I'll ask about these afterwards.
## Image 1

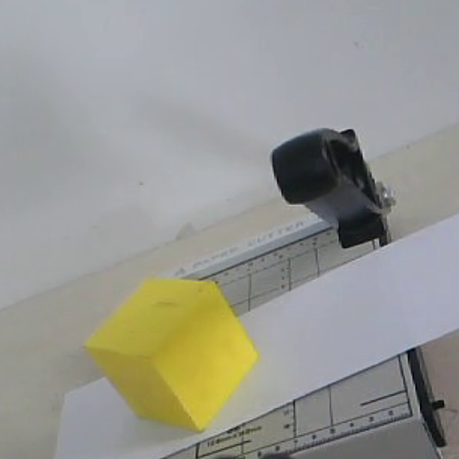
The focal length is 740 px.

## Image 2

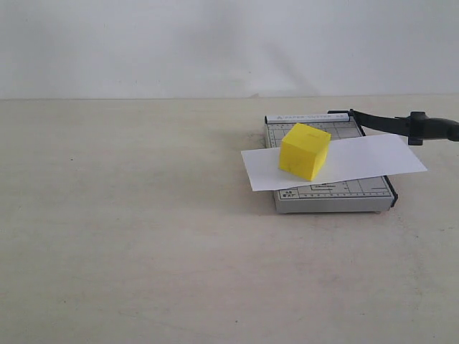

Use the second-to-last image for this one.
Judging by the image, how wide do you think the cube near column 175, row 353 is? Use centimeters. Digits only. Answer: 8.3
